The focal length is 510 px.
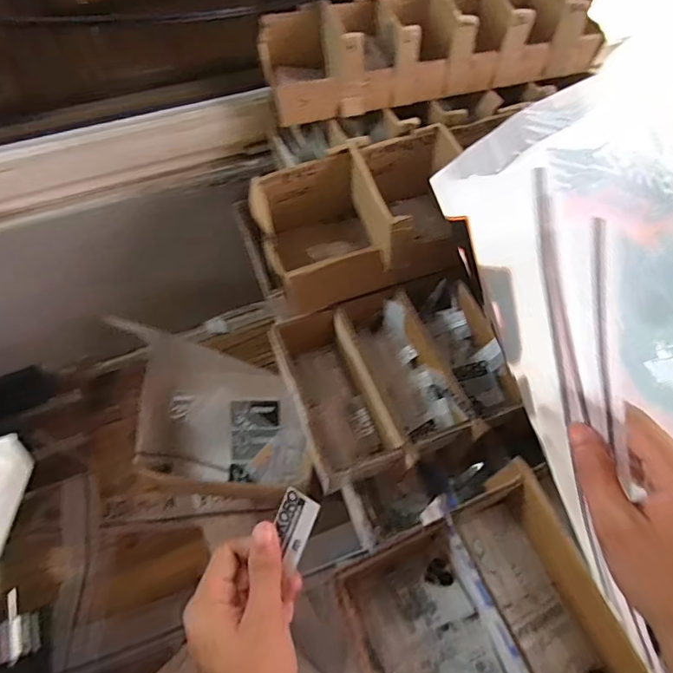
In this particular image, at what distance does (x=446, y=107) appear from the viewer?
0.53 m

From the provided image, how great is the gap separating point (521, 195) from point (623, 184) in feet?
0.85

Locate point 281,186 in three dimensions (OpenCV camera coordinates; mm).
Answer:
(-52, -144, 481)

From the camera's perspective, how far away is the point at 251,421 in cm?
67.8

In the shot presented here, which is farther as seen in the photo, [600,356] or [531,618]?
[531,618]

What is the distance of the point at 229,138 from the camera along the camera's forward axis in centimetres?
55.5

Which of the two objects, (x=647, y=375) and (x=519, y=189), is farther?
(x=647, y=375)

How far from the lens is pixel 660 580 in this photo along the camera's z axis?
10.64 inches

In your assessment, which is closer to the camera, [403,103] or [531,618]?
[531,618]

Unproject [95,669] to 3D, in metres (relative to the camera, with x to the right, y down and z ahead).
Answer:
(-0.268, 0.370, 0.598)

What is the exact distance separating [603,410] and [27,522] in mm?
689

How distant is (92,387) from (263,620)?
1.742 ft

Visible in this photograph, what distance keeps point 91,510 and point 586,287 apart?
0.62m

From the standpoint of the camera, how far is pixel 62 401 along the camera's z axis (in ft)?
2.39

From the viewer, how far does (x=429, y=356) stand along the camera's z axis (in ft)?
1.60

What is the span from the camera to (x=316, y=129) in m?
0.52

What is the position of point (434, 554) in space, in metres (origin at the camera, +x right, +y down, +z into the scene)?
(0.085, 0.187, 0.452)

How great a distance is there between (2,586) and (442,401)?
56.5cm

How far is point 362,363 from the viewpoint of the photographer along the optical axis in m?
0.48

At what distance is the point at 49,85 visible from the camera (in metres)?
0.80

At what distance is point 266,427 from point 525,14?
0.54 m

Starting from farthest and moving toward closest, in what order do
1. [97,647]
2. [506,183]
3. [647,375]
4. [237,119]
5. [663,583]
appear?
[97,647], [237,119], [647,375], [506,183], [663,583]

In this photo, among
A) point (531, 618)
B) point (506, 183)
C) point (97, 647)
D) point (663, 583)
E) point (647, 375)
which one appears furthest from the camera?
point (97, 647)
